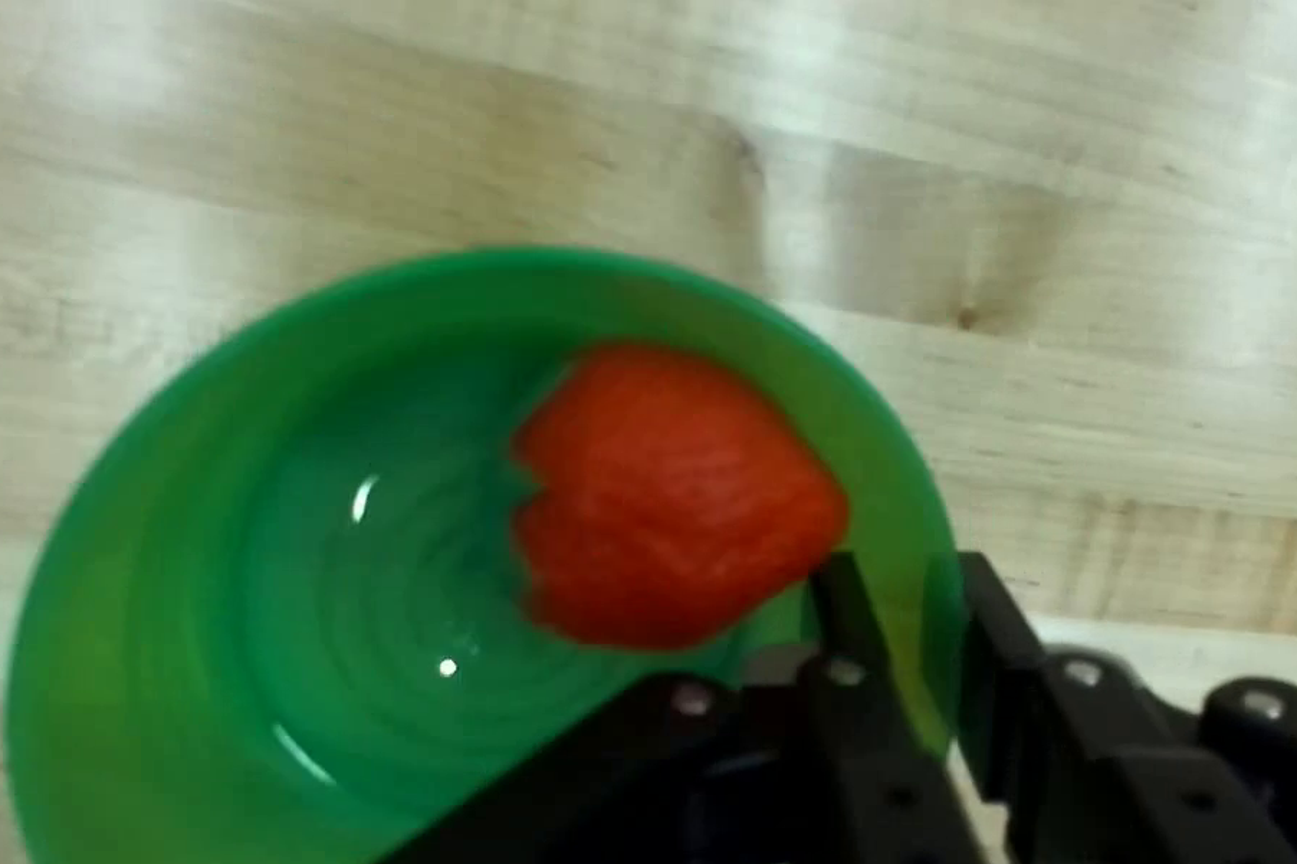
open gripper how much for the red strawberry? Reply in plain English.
Approximately 0.044 m.
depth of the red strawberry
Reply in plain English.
I'd say 0.141 m.
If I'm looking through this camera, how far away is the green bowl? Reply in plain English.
The green bowl sits about 0.145 m away.
